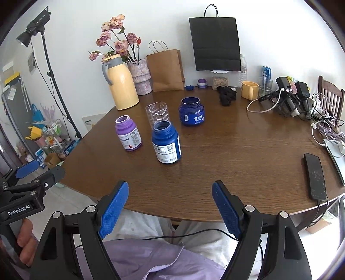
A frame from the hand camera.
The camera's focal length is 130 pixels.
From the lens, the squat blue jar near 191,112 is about 0.407 m away.
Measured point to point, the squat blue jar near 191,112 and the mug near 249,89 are 0.365 m apart.
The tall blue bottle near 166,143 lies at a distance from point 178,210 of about 0.145 m.
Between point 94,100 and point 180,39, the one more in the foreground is point 180,39.
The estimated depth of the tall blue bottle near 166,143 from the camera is 0.291 m.
